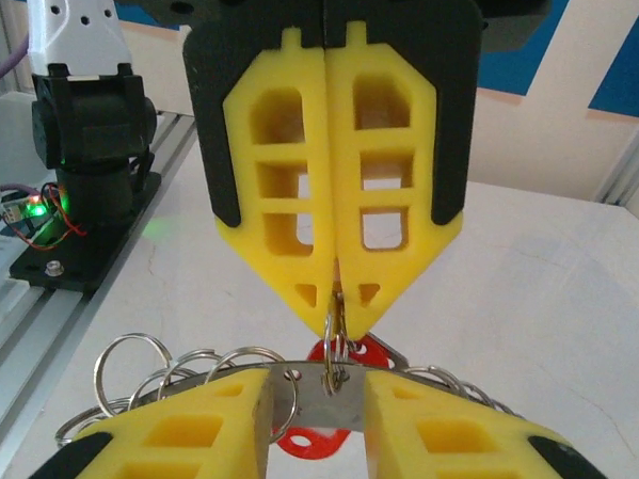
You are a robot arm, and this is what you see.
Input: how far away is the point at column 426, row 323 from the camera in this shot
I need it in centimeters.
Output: approximately 38.4cm
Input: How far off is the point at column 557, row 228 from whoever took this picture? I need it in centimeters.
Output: approximately 59.5cm
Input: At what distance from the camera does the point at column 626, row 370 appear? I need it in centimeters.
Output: approximately 38.2cm
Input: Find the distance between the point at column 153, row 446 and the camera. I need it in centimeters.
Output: approximately 6.2cm
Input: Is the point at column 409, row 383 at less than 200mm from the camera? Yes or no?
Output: yes
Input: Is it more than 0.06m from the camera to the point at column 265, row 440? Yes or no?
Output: yes
